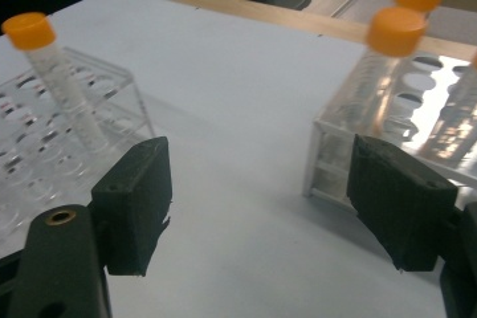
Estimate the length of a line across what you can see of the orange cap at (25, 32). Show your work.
Real size ≈ 2.0 cm
Edges: (11, 40), (48, 21)
Apparent size = √((48 - 11)² + (40 - 21)²) = 42 px
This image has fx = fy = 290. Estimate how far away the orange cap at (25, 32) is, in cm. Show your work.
Depth = focal length · real size / apparent size = 290 · 2.0 / 42 = 13.8 cm
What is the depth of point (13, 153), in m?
0.158
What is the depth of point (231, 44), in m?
0.364
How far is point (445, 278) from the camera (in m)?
0.069
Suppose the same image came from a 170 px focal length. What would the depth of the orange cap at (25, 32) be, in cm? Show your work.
Depth = focal length · real size / apparent size = 170 · 2.0 / 42 = 8.1 cm
